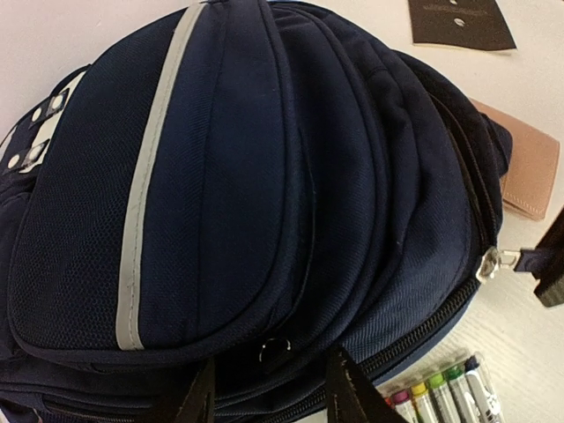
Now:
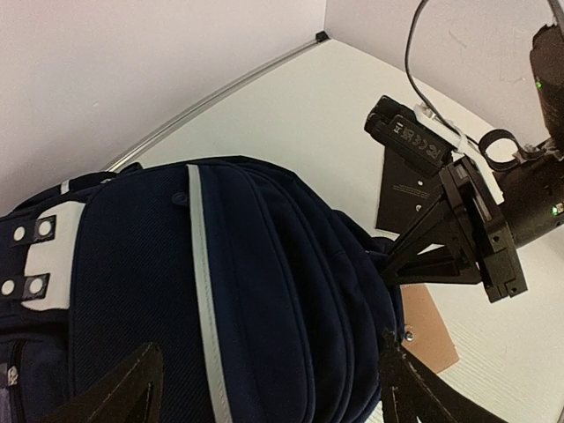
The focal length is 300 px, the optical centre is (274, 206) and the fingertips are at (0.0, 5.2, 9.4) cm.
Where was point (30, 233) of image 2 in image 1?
[45, 110]
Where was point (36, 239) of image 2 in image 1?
[48, 114]
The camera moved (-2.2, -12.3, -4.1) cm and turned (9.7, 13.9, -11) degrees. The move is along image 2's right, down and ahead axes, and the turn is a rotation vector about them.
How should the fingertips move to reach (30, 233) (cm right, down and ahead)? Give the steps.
Match in image 1: (45, 110)
Lens distortion: too large to triangulate
Estimated depth ~ 21.6 cm
Right of the camera ~ -22.9 cm
Down from the camera ~ 2.5 cm
From the fingertips = (right, down, depth) - fingertips = (-22.9, 2.5, 21.6) - (0.0, 5.2, 9.4) = (-22.9, -2.7, 12.2) cm
Between the fingers? no
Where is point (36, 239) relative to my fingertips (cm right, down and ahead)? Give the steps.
Match in image 1: (48, 114)
Lens distortion: too large to triangulate
Estimated depth ~ 21.2 cm
Right of the camera ~ -21.6 cm
Down from the camera ~ 3.0 cm
From the fingertips = (right, down, depth) - fingertips = (-21.6, 3.0, 21.2) - (0.0, 5.2, 9.4) = (-21.6, -2.2, 11.8) cm
Between the fingers? no
